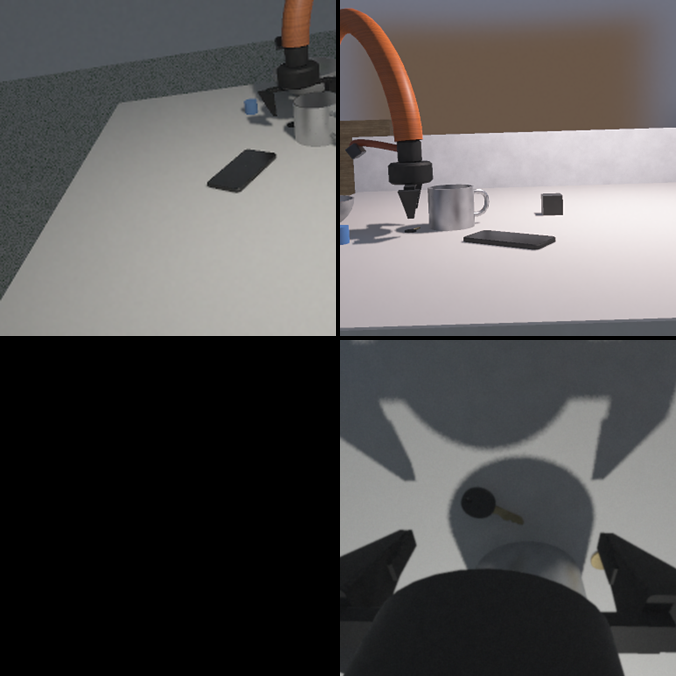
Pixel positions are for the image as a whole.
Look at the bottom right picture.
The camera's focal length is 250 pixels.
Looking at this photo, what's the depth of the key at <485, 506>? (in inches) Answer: 6.6 inches
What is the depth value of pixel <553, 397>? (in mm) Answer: 133 millimeters
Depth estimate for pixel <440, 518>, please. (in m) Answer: 0.179 meters
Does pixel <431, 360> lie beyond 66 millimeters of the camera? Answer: yes
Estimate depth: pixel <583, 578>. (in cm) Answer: 20.6 centimeters
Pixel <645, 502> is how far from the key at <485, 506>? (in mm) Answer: 105 millimeters
